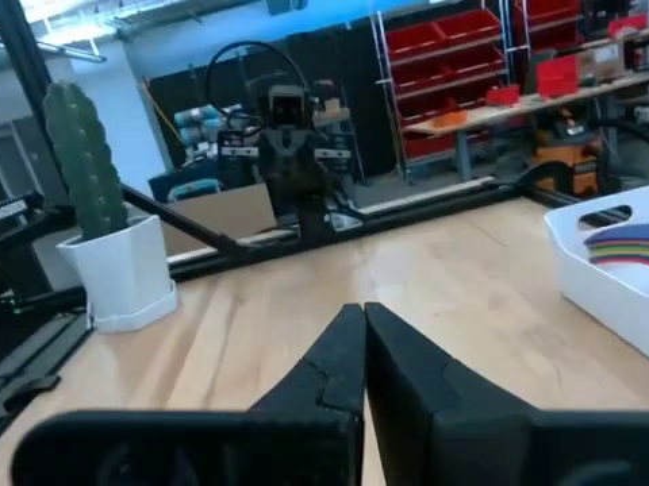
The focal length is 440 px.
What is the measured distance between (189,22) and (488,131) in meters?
3.250

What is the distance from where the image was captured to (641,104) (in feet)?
11.158

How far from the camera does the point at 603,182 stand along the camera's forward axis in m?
2.960

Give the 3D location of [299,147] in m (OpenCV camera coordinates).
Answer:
(-0.032, -0.119, 0.548)

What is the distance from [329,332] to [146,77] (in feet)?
17.420

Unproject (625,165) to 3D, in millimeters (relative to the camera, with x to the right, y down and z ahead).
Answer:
(2262, -585, 3312)

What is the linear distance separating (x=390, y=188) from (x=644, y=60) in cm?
223.1

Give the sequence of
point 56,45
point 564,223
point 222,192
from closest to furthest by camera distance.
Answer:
1. point 564,223
2. point 222,192
3. point 56,45

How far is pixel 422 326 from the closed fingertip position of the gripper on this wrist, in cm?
36.0

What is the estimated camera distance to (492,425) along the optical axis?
43mm

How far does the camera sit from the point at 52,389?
1.655 feet

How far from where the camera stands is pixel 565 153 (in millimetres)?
3031

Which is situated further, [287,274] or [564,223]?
[287,274]

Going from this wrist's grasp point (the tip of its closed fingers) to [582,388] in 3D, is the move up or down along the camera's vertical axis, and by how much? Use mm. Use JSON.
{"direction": "down", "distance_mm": 87}

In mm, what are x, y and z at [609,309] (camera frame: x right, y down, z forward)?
(235, 55, 363)

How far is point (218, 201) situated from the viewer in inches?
103.26

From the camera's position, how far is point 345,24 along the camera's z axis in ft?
14.628

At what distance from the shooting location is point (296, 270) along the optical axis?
0.682 meters

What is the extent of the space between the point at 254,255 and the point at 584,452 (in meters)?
0.743

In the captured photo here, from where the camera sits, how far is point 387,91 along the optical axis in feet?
14.627

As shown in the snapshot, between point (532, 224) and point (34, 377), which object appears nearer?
point (34, 377)

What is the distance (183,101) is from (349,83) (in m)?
1.766

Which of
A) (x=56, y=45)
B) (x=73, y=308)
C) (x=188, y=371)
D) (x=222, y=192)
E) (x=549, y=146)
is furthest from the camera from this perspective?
(x=56, y=45)

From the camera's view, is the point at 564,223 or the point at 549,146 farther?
the point at 549,146

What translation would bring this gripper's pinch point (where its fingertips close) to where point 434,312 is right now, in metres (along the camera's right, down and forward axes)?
(0.108, 0.055, 0.359)

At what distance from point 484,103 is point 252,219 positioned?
2544mm

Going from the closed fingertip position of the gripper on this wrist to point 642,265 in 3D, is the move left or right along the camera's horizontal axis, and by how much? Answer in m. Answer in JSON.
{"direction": "right", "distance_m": 0.251}
